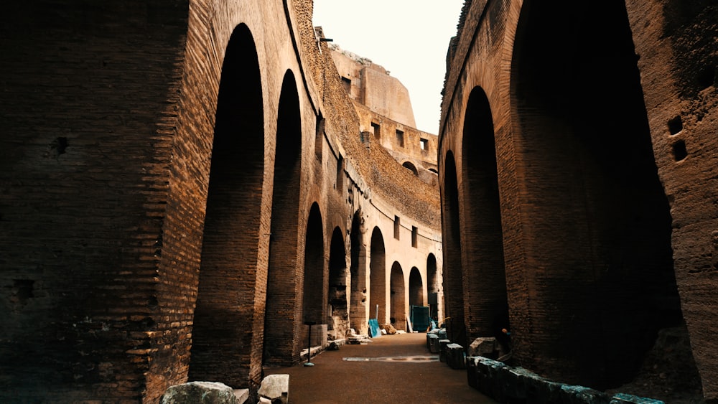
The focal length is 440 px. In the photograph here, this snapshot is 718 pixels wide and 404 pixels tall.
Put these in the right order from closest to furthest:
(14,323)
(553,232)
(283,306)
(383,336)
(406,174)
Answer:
(14,323), (553,232), (283,306), (383,336), (406,174)

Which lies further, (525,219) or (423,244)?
(423,244)

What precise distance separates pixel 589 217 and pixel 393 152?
27.2 metres

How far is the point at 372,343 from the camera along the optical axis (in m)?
15.1

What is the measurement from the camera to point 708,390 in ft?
9.34

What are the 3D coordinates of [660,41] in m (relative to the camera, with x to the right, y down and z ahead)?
(2.32, -1.23, 3.39)

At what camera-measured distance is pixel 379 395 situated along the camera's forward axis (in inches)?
231

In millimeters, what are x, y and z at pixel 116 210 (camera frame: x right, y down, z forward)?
(-1843, 66, 3344)

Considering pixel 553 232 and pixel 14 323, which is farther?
pixel 553 232

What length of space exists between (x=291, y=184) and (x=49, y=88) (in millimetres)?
6033

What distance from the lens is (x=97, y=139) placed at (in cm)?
348

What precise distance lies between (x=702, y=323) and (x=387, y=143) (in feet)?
99.6

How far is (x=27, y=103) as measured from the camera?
3.52 meters

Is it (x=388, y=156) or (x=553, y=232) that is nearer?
(x=553, y=232)

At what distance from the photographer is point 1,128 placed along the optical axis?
349 cm

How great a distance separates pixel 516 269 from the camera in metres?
6.51

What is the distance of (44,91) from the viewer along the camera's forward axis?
3.55m

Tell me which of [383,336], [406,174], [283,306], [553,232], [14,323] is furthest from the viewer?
[406,174]

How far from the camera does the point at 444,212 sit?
14.2 metres

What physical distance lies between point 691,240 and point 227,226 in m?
5.32

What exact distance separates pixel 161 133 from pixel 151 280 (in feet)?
3.79

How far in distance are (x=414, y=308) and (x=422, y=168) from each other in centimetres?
1182

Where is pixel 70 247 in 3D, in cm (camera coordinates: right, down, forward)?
(-214, 34, 326)
